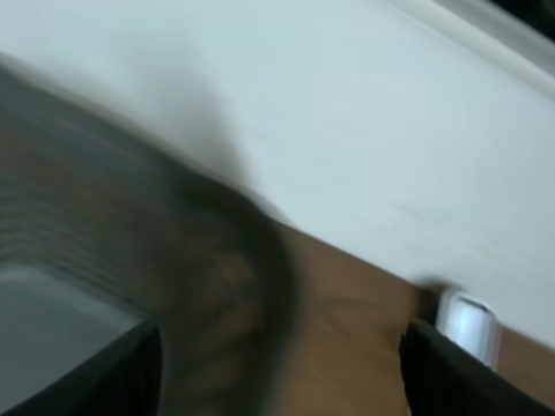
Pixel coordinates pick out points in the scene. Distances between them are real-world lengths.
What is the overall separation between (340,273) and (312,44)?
1.151 ft

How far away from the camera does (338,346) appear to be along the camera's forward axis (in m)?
0.526

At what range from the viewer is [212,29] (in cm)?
38.1

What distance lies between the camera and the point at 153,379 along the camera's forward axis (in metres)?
0.093

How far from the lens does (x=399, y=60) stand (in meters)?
0.354

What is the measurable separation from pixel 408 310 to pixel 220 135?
15.83 inches

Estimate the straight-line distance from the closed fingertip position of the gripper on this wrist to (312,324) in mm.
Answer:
455

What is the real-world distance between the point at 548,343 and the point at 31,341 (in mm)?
785

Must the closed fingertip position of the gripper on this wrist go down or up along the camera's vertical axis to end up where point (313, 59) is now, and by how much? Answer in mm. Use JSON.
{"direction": "up", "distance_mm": 183}

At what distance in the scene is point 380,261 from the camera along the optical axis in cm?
60.2

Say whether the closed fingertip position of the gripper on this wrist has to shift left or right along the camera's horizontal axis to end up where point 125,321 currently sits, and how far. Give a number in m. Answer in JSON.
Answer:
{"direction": "left", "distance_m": 0.166}

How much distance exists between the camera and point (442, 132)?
39.8 cm

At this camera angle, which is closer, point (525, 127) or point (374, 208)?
point (525, 127)

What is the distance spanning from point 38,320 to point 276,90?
0.349m

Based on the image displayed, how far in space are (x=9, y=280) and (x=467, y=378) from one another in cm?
45.6

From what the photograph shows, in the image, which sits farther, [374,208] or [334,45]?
[374,208]

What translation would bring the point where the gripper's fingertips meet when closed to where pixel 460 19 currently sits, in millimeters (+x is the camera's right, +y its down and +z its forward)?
(157, -195, 221)

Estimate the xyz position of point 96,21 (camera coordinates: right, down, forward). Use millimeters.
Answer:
(-200, -207, 412)

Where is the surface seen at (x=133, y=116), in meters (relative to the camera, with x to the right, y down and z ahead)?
(-0.194, -0.124, 0.506)

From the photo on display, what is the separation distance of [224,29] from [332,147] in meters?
0.177

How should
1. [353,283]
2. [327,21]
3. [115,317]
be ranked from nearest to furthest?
[327,21]
[115,317]
[353,283]

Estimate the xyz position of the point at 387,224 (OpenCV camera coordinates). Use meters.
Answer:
(0.156, 0.024, 0.531)

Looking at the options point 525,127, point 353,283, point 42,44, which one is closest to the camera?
point 525,127

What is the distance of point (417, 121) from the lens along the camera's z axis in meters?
0.396

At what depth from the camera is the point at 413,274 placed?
60.5cm

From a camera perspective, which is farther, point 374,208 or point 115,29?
point 374,208

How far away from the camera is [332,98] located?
40.4 centimetres
